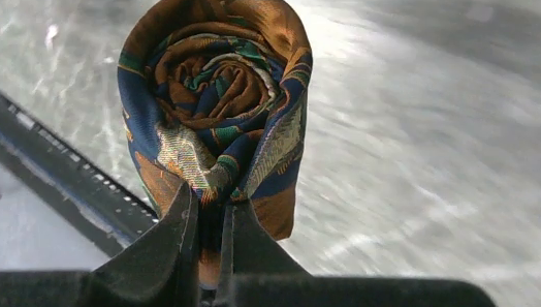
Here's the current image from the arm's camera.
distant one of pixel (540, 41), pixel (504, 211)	pixel (504, 211)
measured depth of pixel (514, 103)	0.23 m
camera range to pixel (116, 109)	0.41 m
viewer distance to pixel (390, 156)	0.28 m
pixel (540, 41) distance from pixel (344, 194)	0.14 m
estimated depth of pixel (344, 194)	0.31 m
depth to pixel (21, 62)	0.46 m
